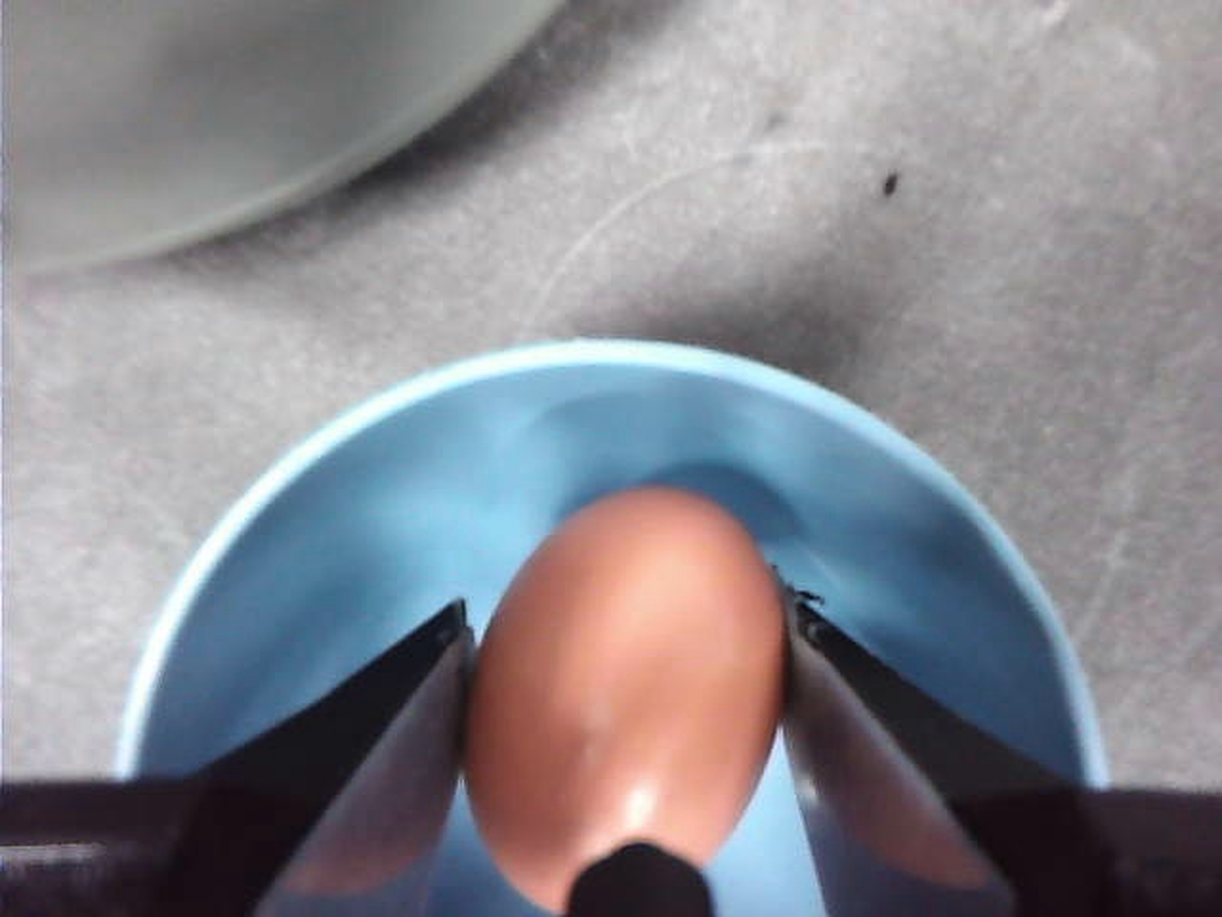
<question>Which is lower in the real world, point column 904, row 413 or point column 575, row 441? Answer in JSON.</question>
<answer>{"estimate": "point column 904, row 413"}</answer>
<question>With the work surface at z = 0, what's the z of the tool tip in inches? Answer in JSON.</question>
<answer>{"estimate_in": 1.1}</answer>
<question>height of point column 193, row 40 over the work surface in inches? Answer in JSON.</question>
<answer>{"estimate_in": 2.8}</answer>
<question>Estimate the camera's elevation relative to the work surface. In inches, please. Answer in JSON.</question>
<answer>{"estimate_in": 6.4}</answer>
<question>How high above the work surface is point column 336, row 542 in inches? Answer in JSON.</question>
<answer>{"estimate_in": 1.6}</answer>
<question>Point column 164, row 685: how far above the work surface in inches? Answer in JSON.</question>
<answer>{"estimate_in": 2.2}</answer>
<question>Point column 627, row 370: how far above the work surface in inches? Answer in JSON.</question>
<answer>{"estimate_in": 2.2}</answer>
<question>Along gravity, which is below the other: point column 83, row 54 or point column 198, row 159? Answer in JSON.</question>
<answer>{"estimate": "point column 198, row 159"}</answer>
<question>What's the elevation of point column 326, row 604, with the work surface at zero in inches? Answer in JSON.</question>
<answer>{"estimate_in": 1.4}</answer>
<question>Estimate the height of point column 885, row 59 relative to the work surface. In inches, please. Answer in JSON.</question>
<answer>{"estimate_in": 0.0}</answer>
